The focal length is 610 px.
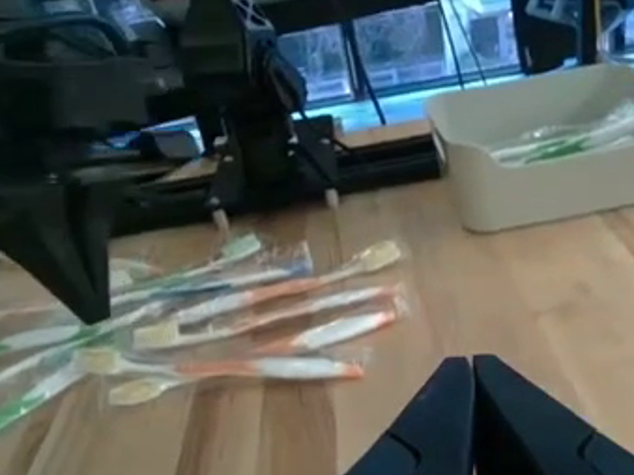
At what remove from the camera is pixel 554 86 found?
21.62 inches

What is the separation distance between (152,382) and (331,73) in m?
3.301

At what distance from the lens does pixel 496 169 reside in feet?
1.466

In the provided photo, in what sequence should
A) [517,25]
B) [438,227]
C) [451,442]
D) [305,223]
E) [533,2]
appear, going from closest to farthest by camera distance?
[451,442] < [438,227] < [305,223] < [533,2] < [517,25]

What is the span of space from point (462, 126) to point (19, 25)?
356mm

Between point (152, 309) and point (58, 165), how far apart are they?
17.6 centimetres

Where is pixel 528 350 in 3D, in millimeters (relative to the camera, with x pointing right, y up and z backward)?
(128, -69, -350)

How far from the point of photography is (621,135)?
1.469 feet

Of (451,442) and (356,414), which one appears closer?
(451,442)

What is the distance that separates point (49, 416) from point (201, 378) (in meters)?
0.094

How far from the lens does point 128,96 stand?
0.319 meters

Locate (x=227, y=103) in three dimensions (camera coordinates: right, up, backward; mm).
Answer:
(-76, 118, -566)

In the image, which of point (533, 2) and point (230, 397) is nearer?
point (230, 397)

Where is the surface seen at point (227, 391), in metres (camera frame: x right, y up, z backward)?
(-0.054, -0.096, -0.385)

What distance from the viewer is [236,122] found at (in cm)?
58.4

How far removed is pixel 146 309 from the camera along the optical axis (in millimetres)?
481

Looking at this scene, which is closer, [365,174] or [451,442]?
[451,442]

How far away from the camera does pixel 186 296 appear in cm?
48.5

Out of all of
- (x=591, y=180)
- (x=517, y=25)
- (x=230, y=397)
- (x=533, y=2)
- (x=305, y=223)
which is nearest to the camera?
(x=230, y=397)

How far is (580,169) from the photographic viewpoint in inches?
17.65

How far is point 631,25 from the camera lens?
11.047ft

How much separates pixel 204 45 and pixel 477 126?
24.6cm

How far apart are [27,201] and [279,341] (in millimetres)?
173
